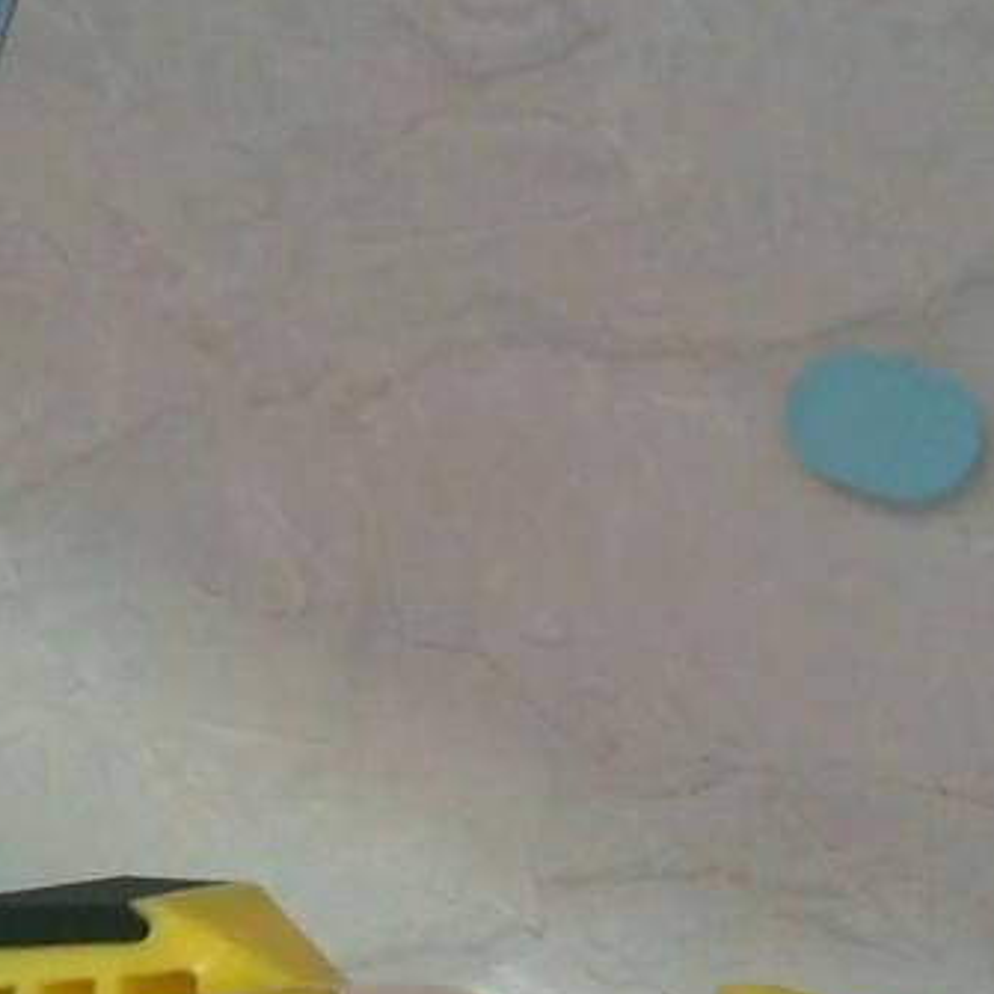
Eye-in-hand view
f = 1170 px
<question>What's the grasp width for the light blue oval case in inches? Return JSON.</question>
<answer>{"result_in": 1.7}</answer>
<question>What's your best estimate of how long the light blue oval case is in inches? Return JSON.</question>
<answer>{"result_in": 2.4}</answer>
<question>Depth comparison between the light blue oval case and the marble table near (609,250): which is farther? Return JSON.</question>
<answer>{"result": "marble table"}</answer>
